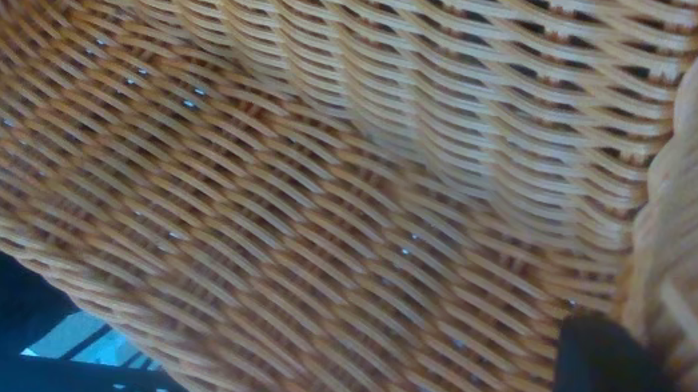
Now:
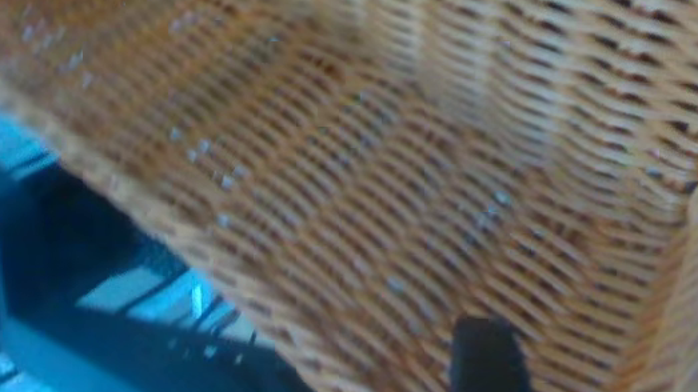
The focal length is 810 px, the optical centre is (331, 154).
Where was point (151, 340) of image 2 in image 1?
[98, 385]
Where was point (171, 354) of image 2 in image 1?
out of view
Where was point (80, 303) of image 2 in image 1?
[22, 354]
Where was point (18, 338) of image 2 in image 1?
out of view
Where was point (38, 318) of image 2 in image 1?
out of view
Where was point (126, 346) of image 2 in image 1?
out of view
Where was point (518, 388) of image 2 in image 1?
on the gripper
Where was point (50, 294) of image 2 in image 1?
out of view
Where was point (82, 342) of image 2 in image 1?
out of view
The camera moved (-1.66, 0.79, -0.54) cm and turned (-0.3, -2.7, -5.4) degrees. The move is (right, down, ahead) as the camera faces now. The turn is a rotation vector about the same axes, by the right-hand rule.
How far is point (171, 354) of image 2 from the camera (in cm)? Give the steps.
In image 1: out of view, so can't triangulate
Depth by eye: about 46.4 cm
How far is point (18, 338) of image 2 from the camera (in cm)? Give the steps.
In image 1: out of view, so can't triangulate
Depth by eye: about 46.5 cm
